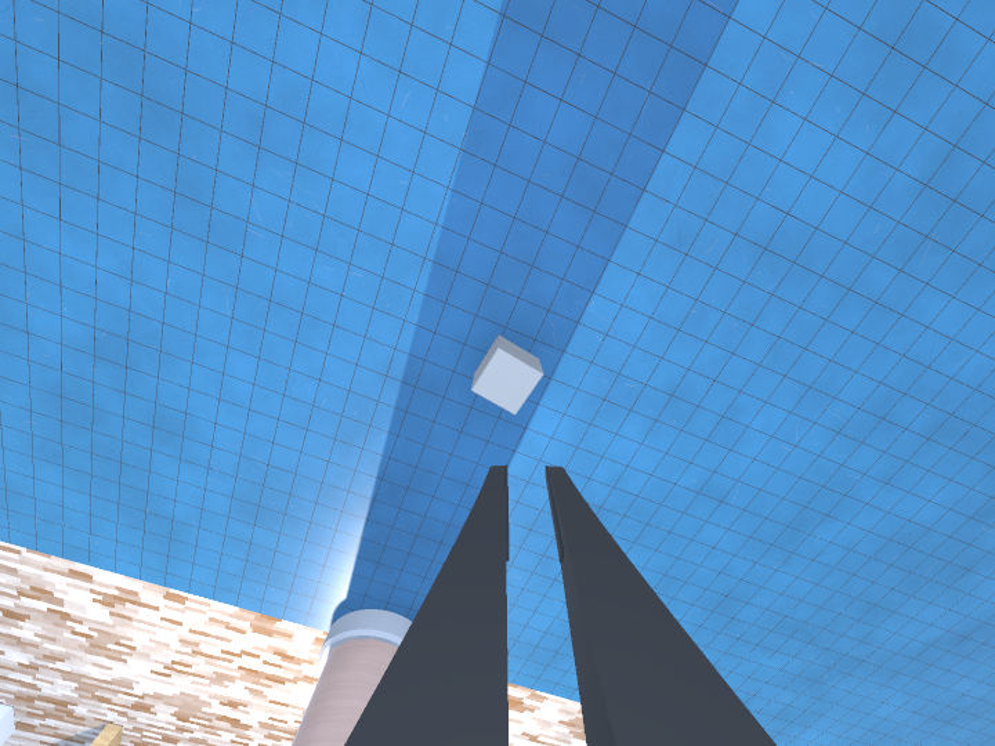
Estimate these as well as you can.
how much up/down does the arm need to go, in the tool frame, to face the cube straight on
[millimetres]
11mm up

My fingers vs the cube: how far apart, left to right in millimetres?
7mm left

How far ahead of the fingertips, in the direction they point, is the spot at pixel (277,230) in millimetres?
103mm

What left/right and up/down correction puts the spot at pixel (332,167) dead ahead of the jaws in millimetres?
102mm left / 118mm up

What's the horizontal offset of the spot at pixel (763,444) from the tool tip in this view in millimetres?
172mm right

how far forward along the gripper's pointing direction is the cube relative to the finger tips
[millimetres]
72mm

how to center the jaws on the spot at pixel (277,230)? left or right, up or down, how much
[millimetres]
139mm left / 87mm up

